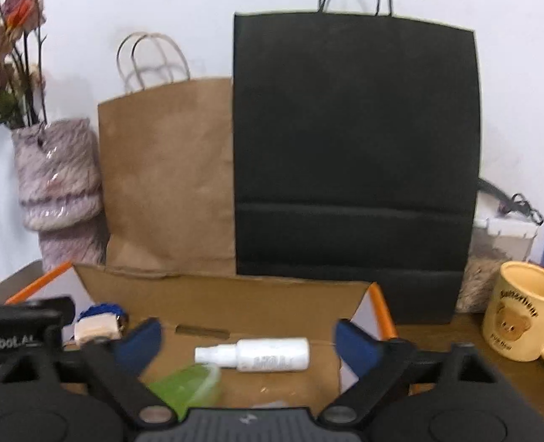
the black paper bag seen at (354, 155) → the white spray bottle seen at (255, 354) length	20.0 centimeters
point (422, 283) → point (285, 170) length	19.0 centimeters
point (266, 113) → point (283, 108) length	1.7 centimeters
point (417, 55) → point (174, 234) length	34.0 centimeters
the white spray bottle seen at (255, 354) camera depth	24.3 centimeters
